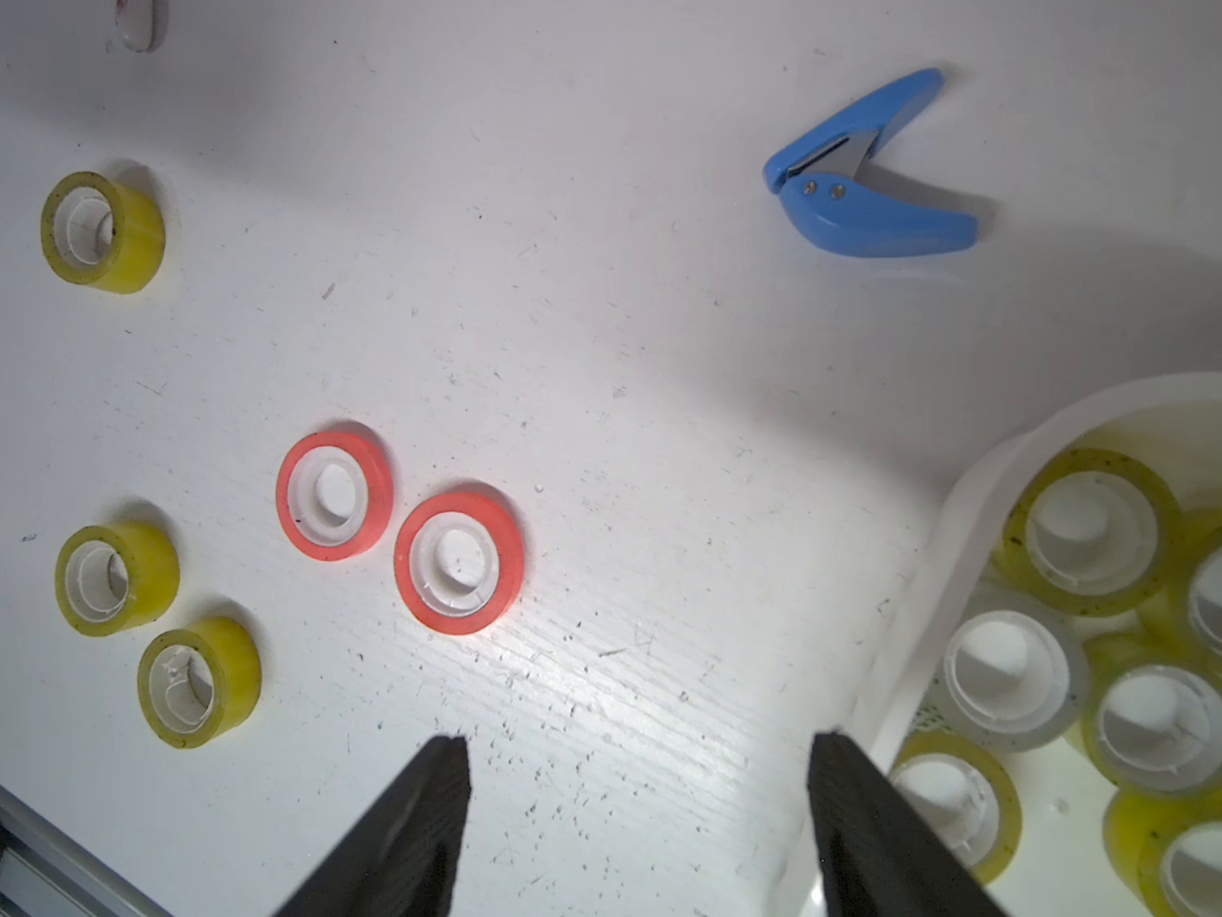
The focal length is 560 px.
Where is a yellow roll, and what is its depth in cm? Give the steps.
Pixel: (100, 218)
Endpoints: (41, 218), (163, 246)
Span in pixels = √((163 - 41)² + (246 - 218)²) = 125 px
Actual span ≈ 5.4 cm
Depth = focal length · actual span / span in pixels = 560 · 5.4 / 125 = 24.2 cm
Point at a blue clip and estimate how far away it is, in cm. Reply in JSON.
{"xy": [849, 218], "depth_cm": 17.8}
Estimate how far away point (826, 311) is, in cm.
20.2
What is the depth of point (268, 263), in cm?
24.7
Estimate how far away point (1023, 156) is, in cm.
18.9
